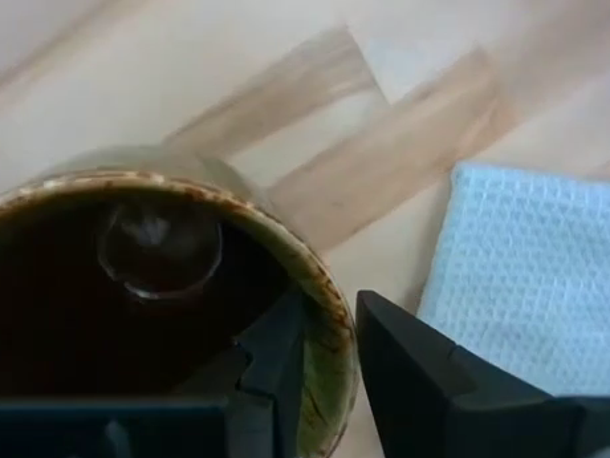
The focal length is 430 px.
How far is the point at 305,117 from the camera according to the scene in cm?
19.1

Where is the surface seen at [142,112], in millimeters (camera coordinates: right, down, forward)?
(-69, -50, 180)

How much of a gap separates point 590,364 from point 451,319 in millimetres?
100

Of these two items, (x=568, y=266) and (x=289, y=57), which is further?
(x=568, y=266)

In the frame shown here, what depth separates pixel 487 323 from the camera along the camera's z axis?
0.752 feet

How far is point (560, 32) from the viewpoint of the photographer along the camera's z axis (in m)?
0.197

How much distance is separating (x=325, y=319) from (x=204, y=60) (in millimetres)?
130

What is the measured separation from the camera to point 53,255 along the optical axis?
149 millimetres

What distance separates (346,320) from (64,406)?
66mm

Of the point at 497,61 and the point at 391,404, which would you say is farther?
the point at 497,61

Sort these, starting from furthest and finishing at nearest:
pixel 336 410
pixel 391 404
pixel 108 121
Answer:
1. pixel 108 121
2. pixel 336 410
3. pixel 391 404

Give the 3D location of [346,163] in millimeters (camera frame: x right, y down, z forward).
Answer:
(19, -30, 201)

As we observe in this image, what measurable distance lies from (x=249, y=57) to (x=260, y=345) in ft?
0.466

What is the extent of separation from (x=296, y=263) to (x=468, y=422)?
49mm

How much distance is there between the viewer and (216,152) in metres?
0.190

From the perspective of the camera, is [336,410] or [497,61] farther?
[497,61]

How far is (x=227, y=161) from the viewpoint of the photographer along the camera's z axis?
0.192 m

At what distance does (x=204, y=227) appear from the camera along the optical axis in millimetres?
187

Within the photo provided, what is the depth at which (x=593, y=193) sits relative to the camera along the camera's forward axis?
21.5 centimetres

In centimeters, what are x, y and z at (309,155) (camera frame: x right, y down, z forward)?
(0.2, -3.3, 19.7)

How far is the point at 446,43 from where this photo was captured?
0.626ft

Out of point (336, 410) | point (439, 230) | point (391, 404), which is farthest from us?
point (439, 230)

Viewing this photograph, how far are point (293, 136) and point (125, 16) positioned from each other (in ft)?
0.271
